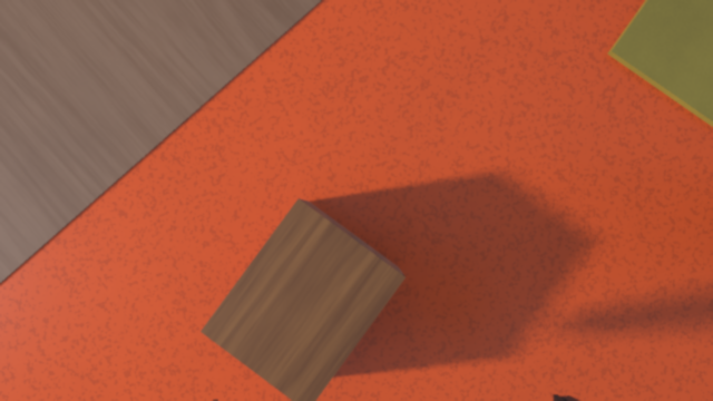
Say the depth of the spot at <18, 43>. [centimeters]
20.3
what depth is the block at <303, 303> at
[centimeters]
16.6
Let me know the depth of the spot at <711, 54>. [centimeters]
19.7
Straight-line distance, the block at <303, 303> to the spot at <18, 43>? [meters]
0.176
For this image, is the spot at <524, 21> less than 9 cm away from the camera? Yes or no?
No.
